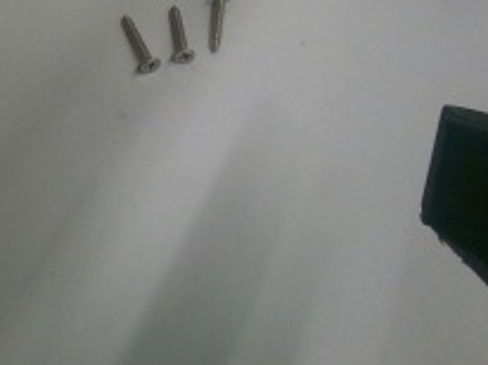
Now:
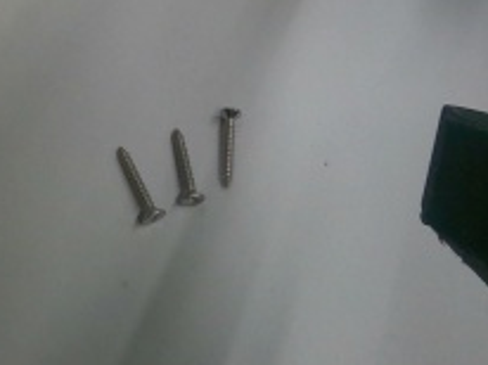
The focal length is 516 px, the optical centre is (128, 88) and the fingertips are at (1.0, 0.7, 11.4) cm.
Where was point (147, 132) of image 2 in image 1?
[149, 5]
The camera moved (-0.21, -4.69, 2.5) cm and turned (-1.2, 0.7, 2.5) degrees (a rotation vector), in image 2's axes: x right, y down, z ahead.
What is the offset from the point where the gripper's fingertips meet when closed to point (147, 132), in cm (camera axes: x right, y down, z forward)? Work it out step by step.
Match in image 1: (149, 5)
Lens distortion: small
Without the rotation = (149, 5) rotated by (1.2, -0.7, -2.5) degrees = (139, -7)
Disparity in y = -7 − 132 = -139 px
Pixels from centre = -7 − 88 = -95 px
Depth = (focal length × move down − pixels from centre × move ahead) ÷ disparity = (516 × (-4.69) − (-95) × 2.5) ÷ (-139) = (-2420.04 − (-237.5)) ÷ (-139) = -2182.54 ÷ (-139) = 15.7 cm
Right of the camera = (x − centre x) × depth ÷ focal length = (147 − 128) × 15.7 ÷ 516 = 0.6 cm
Down from the camera = (y − centre y) × depth ÷ focal length = (132 − 88) × 15.7 ÷ 516 = 1.3 cm
Offset = (right, down, depth) − fingertips = (0.6, 1.3, 15.7) − (1.0, 0.7, 11.4) = (-0.4, 0.6, 4.3) cm
Between the fingers? no
